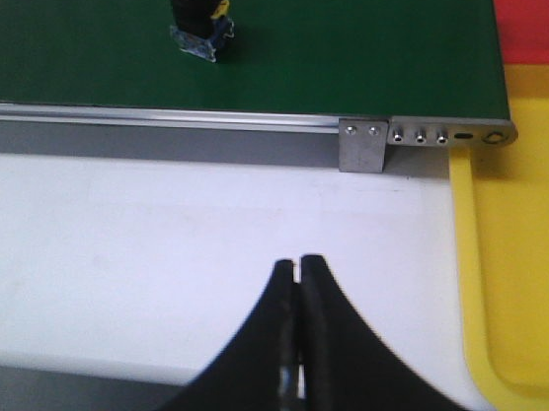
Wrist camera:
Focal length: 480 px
The distance between the camera and the yellow tray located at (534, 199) comes out to 0.354 m.
The left/right displacement of the yellow tray relative to the tool tip is 0.168 m right.
